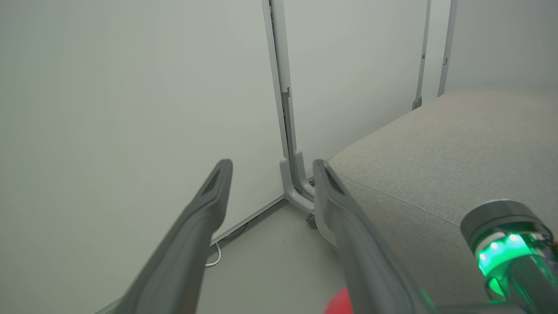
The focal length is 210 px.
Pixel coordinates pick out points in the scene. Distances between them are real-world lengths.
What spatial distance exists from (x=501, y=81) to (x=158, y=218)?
166.6cm

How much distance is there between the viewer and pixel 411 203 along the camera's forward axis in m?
0.40

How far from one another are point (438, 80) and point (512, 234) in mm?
1581

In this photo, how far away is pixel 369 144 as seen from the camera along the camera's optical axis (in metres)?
0.60

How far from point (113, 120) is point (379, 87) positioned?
1.13 meters

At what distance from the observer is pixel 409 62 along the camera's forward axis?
48.43 inches

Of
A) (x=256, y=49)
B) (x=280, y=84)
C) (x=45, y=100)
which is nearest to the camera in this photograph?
(x=45, y=100)

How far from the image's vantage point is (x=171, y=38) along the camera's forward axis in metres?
0.50

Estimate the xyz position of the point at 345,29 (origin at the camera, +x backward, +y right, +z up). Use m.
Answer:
(-0.844, 0.265, 0.483)

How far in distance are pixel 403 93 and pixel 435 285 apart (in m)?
1.19

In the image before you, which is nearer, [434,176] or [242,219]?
[434,176]

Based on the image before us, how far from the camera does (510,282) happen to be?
0.10m

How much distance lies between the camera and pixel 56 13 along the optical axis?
0.37 m

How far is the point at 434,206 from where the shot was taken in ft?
1.24

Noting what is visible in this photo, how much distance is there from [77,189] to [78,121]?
154 mm

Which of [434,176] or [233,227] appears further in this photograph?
[233,227]

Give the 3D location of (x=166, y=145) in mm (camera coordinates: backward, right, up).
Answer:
(-559, -298, 13)

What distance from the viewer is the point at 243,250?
29.87 inches

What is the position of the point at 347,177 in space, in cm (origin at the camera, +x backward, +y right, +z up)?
(-51.8, 16.4, -6.6)

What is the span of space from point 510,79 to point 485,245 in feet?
4.76

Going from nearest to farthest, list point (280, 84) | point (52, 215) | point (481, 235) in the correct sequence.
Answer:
point (481, 235), point (52, 215), point (280, 84)

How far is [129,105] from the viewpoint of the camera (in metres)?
0.49

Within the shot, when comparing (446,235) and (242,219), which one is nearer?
(446,235)
